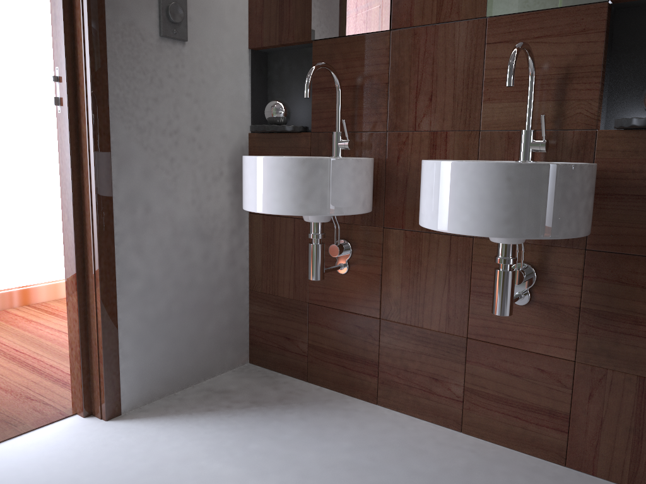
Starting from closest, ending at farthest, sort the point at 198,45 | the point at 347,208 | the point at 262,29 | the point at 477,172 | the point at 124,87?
the point at 477,172
the point at 347,208
the point at 124,87
the point at 198,45
the point at 262,29

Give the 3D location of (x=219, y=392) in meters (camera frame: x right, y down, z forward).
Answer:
(-0.38, 0.56, 2.06)

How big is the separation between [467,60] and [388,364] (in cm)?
102

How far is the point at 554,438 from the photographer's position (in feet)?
5.30

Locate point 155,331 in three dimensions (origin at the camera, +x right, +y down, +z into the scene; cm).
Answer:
(-58, 31, 195)

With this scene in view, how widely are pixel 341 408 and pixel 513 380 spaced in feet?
1.98

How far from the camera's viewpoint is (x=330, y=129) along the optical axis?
1.97 metres

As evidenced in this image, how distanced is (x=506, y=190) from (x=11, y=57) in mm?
2821

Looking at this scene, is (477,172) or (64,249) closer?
(477,172)

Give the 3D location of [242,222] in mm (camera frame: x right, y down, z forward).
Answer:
(-321, -79, 2232)

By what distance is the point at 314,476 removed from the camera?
1.54 meters

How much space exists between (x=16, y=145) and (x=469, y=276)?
101 inches

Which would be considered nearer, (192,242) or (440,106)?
(440,106)

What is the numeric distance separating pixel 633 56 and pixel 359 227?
940 mm

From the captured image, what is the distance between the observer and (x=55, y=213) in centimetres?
324

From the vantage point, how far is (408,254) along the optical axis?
1.84m

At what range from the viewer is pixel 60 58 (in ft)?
5.52

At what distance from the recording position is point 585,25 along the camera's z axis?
1.45 m

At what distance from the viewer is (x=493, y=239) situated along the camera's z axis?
4.77ft

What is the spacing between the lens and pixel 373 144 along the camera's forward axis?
1.87m

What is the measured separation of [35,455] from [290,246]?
42.0 inches

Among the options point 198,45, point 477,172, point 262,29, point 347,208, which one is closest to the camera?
point 477,172

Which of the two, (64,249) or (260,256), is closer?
(64,249)
